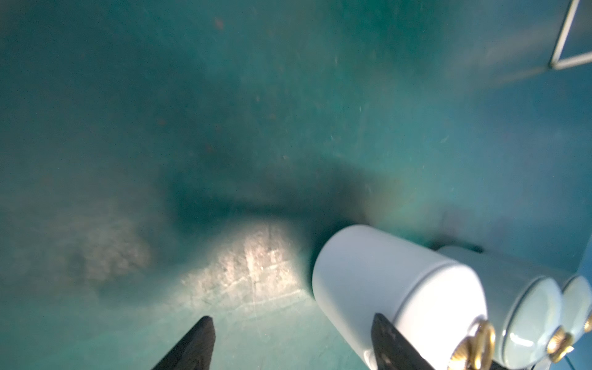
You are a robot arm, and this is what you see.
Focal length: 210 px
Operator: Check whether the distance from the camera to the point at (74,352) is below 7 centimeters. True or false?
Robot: false
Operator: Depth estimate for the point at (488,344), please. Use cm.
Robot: Depth: 10.7 centimeters.
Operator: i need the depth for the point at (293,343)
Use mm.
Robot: That's 170 millimeters.
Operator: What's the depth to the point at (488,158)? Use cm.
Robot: Close to 23.0 centimeters.
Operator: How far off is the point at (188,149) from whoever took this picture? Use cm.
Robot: 11.3 centimeters from the camera.
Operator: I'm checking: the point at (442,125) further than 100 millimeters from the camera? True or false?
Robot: true
